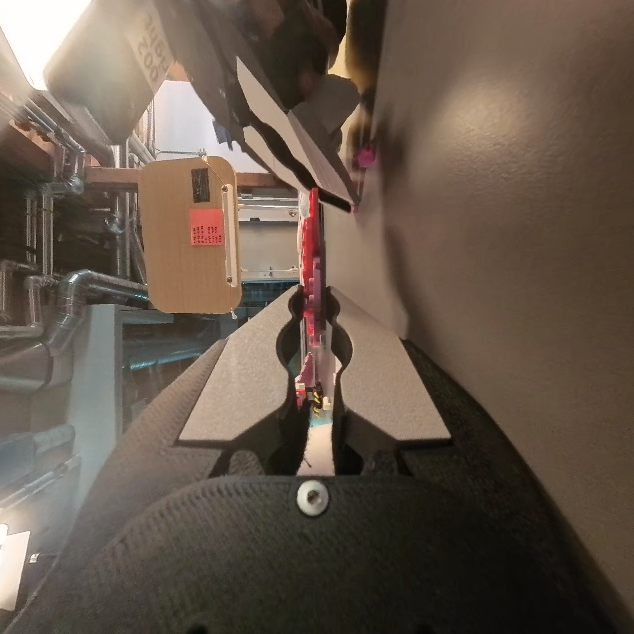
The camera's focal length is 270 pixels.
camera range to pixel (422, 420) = 6.9 cm
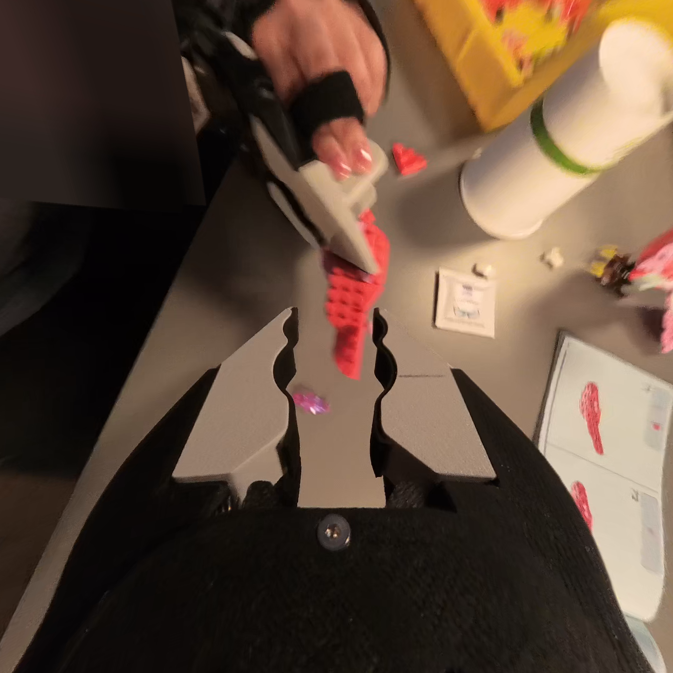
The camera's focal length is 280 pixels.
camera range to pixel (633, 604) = 21.8 cm
